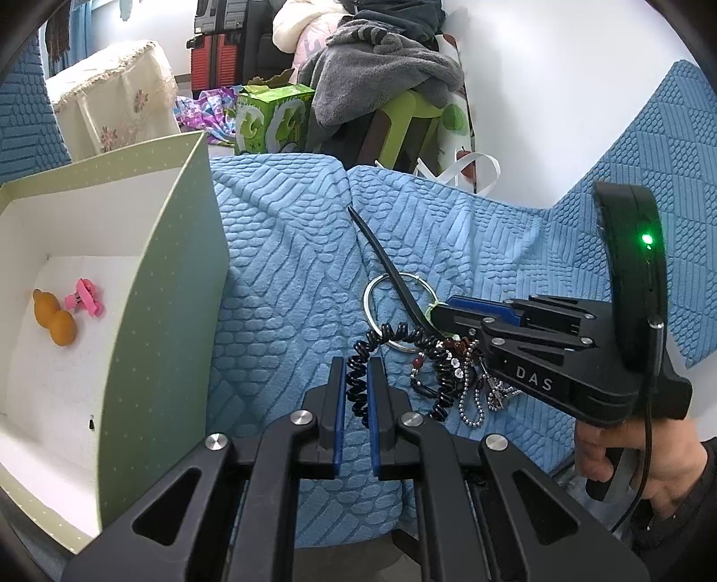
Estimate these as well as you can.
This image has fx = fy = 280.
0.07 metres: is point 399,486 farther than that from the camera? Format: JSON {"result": true}
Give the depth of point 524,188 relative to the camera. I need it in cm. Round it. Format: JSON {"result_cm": 51}
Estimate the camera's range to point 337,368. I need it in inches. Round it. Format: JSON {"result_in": 4}
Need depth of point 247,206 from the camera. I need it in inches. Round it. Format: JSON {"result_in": 9}
